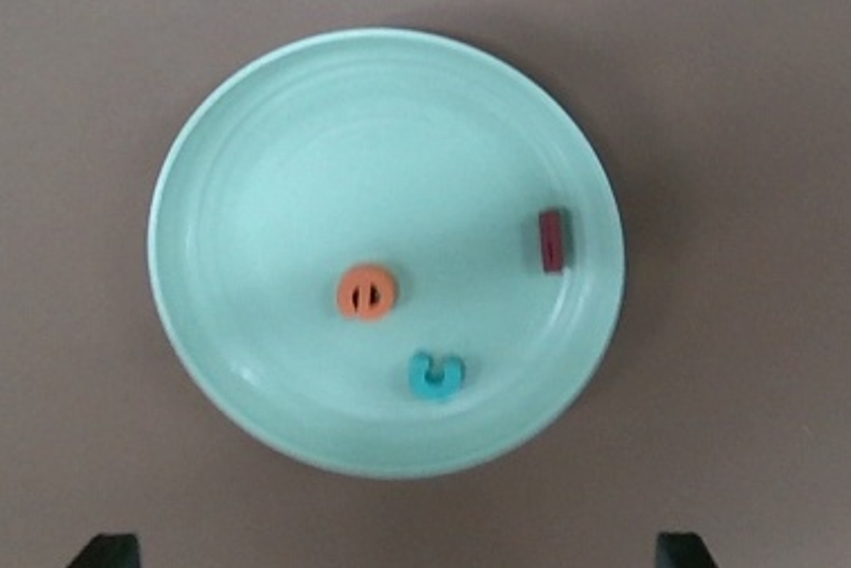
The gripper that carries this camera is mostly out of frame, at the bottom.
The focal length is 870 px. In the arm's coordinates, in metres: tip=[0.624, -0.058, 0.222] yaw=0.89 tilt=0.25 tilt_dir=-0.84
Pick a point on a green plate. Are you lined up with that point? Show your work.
Green plate: at (400, 151)
Where the gripper would land: (449, 200)
Error right in the picture: about -0.020 m
Error up in the picture: about 0.021 m
Picture right, in the arm's axes = (cos(yaw), sin(yaw)) = (cos(0.89), sin(0.89)) = (0.629, 0.777)
Picture up, in the arm's axes = (-sin(yaw), cos(yaw)) = (-0.777, 0.629)
Move = error right * picture right + error up * picture up = -0.020 * (0.629, 0.777) + 0.021 * (-0.777, 0.629) = (-0.029, -0.002) m
New position = tip + move = (0.624, -0.058) + (-0.029, -0.002) = (0.595, -0.060) m
Distance to move = sqrt((-0.029)^2 + (-0.002)^2) = 0.029 m
Lined up (within 0.02 m)? 0.029 >= 0.02, so no
